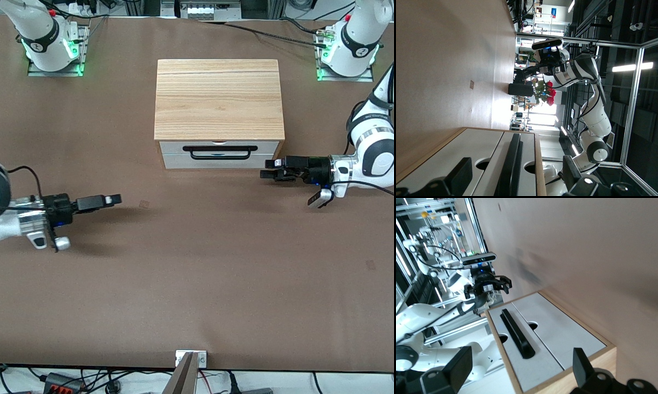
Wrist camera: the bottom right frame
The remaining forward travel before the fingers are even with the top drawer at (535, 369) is 5.2 in.
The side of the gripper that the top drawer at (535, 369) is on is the right.
